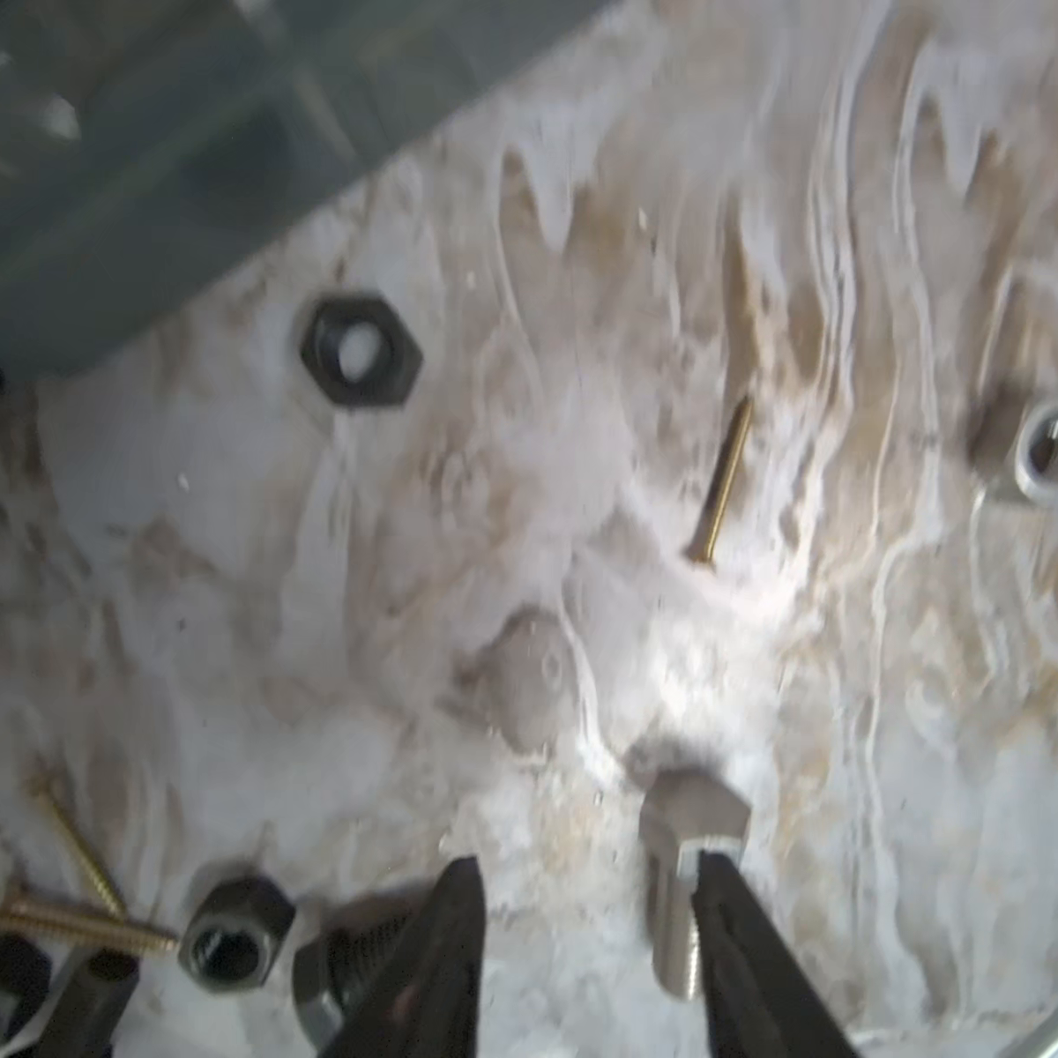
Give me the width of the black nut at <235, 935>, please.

Approx. 20 millimetres

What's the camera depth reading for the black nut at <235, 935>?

Approx. 142 millimetres

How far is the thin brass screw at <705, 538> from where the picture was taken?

Approx. 146 millimetres

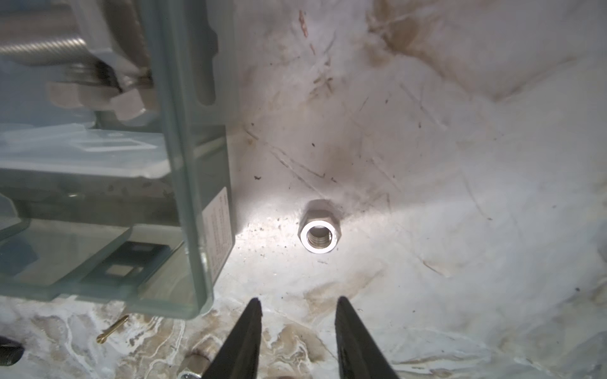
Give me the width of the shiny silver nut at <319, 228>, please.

Approx. 23 millimetres

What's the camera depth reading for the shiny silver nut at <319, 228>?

Approx. 125 millimetres

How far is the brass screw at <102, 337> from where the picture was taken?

Approx. 181 millimetres

